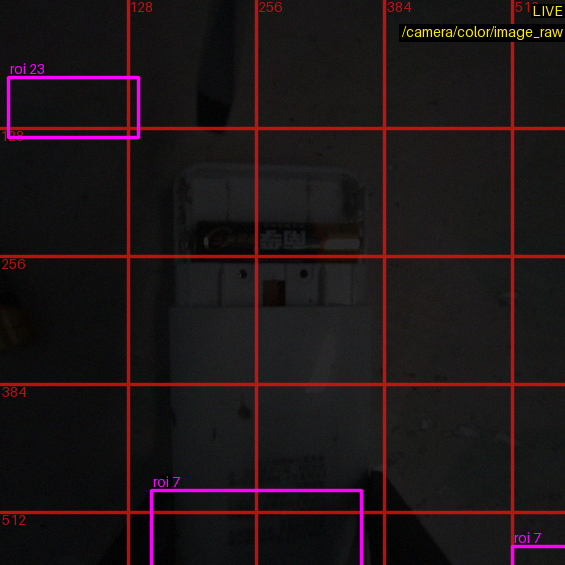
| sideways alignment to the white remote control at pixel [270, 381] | 0.1 centimeters to the right. |
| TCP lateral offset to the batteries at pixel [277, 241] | 0.3 centimeters to the right. |
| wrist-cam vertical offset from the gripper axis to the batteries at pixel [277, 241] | 6.0 centimeters up. |
